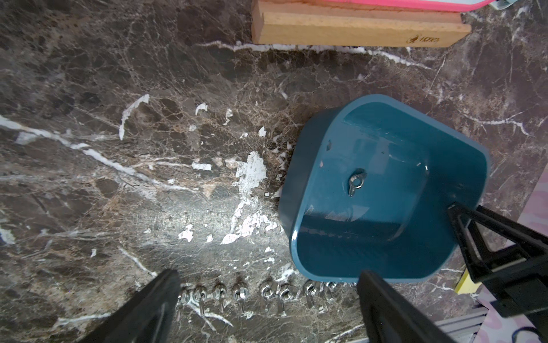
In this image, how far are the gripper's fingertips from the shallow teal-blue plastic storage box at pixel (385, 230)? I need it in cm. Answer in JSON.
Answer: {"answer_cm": 26.5}
